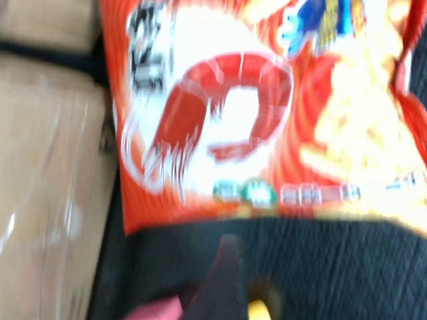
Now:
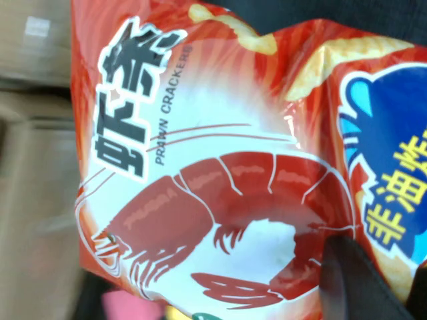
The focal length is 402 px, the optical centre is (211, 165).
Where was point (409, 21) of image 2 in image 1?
out of view
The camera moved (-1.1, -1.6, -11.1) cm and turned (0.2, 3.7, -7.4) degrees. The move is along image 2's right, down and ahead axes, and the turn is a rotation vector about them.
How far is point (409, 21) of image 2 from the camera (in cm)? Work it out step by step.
In image 1: out of view, so can't triangulate
Depth ≈ 32.8 cm
